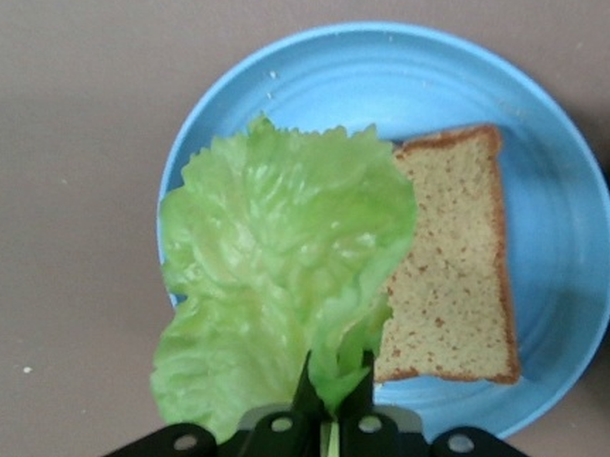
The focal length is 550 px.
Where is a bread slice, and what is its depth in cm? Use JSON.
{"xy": [449, 331], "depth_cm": 23.8}
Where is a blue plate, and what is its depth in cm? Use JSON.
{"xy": [405, 78], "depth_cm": 22.9}
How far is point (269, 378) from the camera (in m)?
0.14
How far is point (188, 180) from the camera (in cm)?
14.9
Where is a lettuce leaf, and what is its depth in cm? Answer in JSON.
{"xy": [288, 225], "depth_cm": 14.1}
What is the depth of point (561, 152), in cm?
21.3
